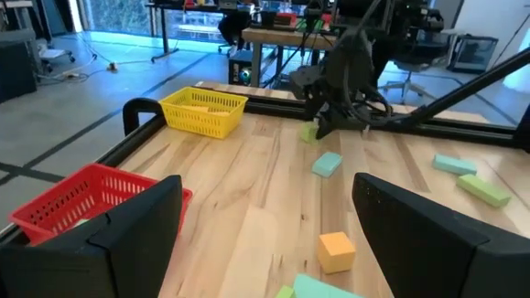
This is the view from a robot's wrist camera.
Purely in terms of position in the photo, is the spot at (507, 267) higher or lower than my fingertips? Lower
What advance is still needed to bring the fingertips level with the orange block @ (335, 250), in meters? ~0.155m
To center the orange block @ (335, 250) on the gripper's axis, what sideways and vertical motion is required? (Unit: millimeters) Right: 90mm and down: 164mm
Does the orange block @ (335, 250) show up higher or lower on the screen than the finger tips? Lower
